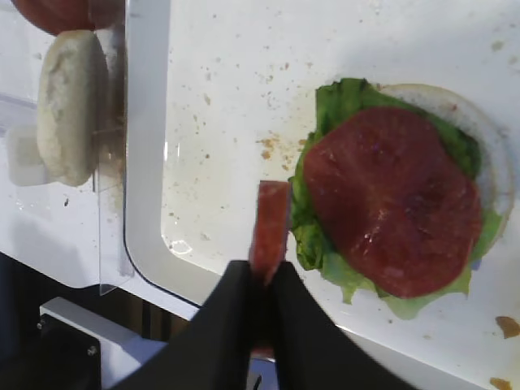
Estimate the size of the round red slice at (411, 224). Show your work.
Actual span ≈ 7.8 cm
Edges: (341, 125), (451, 281)
Span in pixels = √((451 - 341)² + (281 - 125)²) = 191 px
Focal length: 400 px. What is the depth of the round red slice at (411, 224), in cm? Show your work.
Depth = focal length × actual span / span in pixels = 400 × 7.8 / 191 = 16.3 cm
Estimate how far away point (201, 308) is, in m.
0.090
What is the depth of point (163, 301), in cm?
29.9
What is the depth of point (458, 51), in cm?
16.9
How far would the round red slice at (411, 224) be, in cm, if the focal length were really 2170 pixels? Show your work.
Depth = focal length × actual span / span in pixels = 2170 × 7.8 / 191 = 88.6 cm
